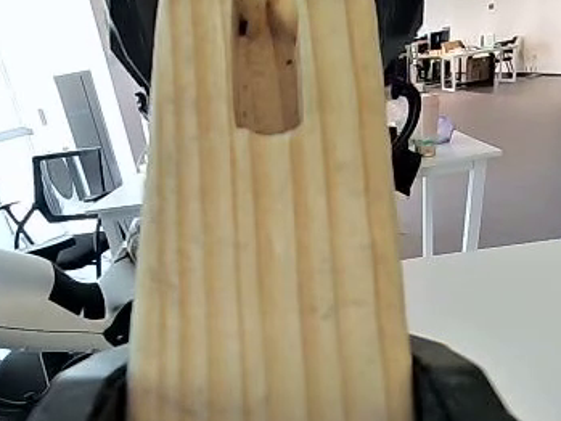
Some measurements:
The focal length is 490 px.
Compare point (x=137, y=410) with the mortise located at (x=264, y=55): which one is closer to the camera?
point (x=137, y=410)
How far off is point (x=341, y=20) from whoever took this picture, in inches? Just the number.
3.8
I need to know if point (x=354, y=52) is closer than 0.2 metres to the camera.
yes
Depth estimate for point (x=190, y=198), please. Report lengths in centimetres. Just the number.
8.4
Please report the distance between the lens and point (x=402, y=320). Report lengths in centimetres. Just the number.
7.5
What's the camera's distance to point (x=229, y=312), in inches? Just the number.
2.9
